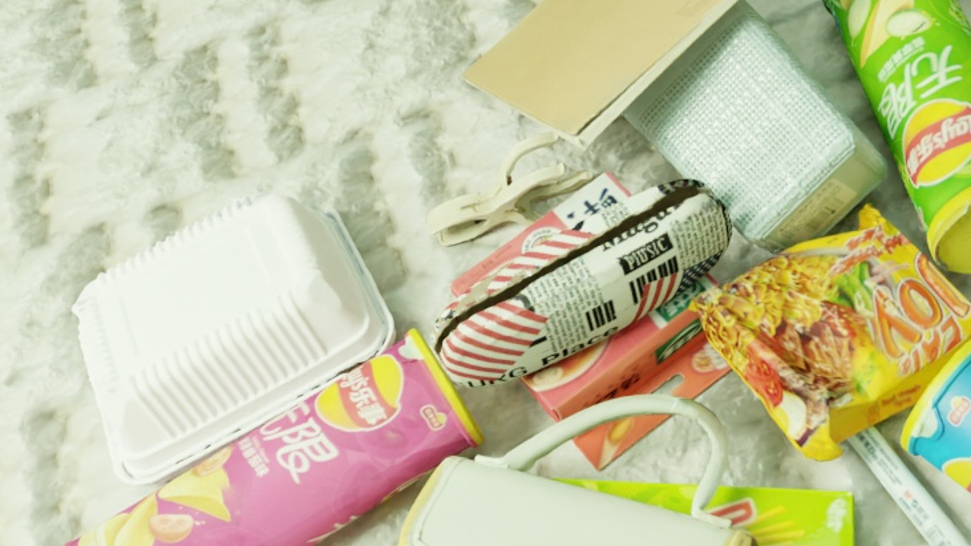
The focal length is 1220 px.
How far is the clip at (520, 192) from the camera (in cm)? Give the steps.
Edge pixels: (427, 225), (560, 138)
Actual size ~ 9.3 cm
Size in pixels = sqrt((560 - 427)**2 + (225 - 138)**2) = 159 px
Distance = focal length * actual size / size in pixels = 1220 * 9.3 / 159 = 71.4 cm
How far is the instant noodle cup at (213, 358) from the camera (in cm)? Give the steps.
Edge pixels: (95, 399), (359, 253)
Actual size ~ 17.1 cm
Size in pixels = sqrt((359 - 95)**2 + (399 - 253)**2) = 302 px
Distance = focal length * actual size / size in pixels = 1220 * 17.1 / 302 = 69.1 cm
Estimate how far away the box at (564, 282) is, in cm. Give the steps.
Edge pixels: (438, 358), (727, 214)
Actual size ~ 16.4 cm
Size in pixels = sqrt((727 - 438)**2 + (358 - 214)**2) = 323 px
Distance = focal length * actual size / size in pixels = 1220 * 16.4 / 323 = 61.9 cm
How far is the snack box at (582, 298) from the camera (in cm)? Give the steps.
Edge pixels: (437, 336), (728, 244)
Actual size ~ 16.7 cm
Size in pixels = sqrt((728 - 437)**2 + (336 - 244)**2) = 305 px
Distance = focal length * actual size / size in pixels = 1220 * 16.7 / 305 = 66.8 cm
